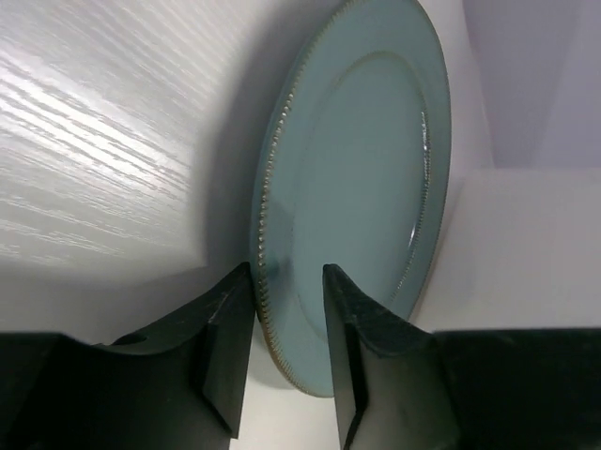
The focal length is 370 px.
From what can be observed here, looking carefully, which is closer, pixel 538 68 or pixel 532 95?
pixel 538 68

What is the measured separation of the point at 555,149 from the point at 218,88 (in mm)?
524

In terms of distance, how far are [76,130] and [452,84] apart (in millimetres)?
329

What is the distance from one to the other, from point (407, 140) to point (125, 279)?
18.7 centimetres

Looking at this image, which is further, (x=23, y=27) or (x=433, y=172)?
(x=433, y=172)

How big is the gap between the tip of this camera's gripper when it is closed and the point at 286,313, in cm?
2.2

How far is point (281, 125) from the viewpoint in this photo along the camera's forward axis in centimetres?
13.0

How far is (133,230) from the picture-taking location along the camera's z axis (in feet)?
0.372

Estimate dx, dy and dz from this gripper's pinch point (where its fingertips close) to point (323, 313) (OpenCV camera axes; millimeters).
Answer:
(17, 28, 44)

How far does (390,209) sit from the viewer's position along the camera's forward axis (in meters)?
0.240

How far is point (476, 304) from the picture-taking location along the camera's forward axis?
0.268 metres

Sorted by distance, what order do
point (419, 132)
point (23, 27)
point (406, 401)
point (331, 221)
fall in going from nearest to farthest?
point (406, 401) → point (23, 27) → point (331, 221) → point (419, 132)

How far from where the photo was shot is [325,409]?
9.64 inches

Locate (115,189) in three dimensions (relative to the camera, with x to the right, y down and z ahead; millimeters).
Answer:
(-55, -12, 107)

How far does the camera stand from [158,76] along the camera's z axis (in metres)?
0.111

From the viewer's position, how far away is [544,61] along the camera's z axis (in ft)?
1.200

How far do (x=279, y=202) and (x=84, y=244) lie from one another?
6.6cm

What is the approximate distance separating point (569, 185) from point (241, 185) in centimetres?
25.4

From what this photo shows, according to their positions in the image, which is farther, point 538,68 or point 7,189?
point 538,68

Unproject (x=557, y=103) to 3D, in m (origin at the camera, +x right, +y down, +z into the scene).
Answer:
(0.290, -0.145, 0.414)

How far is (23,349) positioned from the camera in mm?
33

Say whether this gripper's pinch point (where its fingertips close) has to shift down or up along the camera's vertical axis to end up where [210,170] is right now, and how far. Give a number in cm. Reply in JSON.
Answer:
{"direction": "up", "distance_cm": 3.8}

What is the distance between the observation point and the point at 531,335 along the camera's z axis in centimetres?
3.4

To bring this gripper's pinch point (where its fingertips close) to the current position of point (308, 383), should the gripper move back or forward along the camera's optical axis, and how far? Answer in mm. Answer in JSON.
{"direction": "forward", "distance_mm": 32}

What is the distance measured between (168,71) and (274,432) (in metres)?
0.183

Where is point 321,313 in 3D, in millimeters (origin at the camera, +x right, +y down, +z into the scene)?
(10, 44, 192)

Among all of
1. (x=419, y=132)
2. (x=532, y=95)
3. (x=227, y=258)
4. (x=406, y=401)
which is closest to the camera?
(x=406, y=401)
